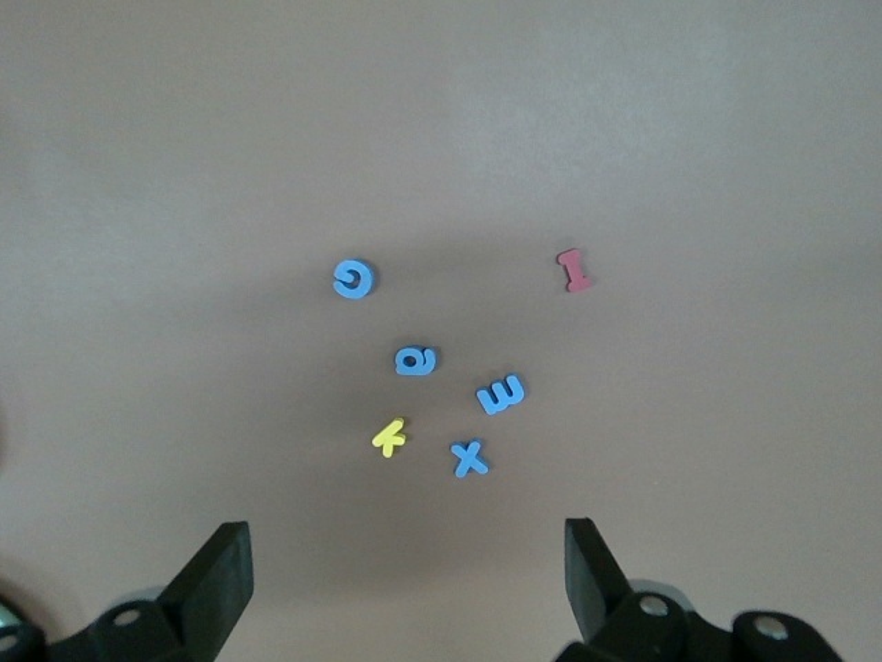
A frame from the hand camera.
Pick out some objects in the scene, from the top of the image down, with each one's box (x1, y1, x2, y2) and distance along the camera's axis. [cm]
1. pink number: [557, 248, 591, 292]; 41.5 cm
2. blue letter: [334, 259, 373, 299]; 43.9 cm
3. blue letter: [396, 346, 437, 377]; 45.5 cm
4. blue letter: [475, 374, 525, 415]; 44.9 cm
5. blue letter: [451, 439, 489, 479]; 46.7 cm

